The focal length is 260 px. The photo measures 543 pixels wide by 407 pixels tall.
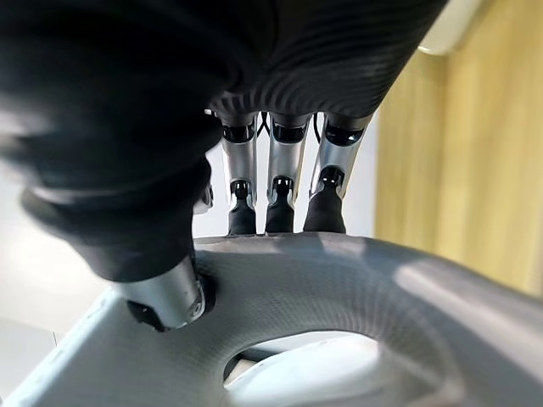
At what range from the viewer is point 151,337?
0.284ft

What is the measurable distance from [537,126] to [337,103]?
41.7cm

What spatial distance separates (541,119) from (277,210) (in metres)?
0.399

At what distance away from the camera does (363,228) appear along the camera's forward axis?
1.556 feet

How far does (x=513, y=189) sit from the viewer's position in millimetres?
348

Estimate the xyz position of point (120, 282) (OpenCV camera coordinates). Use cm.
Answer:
(-3.6, 1.8, 6.5)

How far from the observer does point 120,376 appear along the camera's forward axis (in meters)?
0.081

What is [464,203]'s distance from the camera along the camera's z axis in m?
0.393

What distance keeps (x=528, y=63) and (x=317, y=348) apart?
0.436 meters

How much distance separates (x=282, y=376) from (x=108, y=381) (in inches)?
3.46

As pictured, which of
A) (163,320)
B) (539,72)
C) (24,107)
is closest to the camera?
(24,107)

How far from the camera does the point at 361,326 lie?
0.107 m

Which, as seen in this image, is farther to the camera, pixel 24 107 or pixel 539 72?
pixel 539 72

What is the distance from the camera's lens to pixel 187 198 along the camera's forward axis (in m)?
0.061

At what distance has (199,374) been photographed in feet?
0.349

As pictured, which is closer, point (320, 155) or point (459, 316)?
point (459, 316)

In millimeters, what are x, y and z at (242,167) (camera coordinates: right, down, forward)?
(-11, -24, 133)

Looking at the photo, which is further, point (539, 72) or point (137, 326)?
point (539, 72)

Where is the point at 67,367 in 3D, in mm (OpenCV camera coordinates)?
(-55, 43, 71)

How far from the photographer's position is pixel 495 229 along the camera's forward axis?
1.210 feet

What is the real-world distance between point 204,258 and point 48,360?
53 mm

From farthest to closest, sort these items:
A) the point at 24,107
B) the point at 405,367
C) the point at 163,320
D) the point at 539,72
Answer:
1. the point at 539,72
2. the point at 405,367
3. the point at 163,320
4. the point at 24,107

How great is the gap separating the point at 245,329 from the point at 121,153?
88 mm
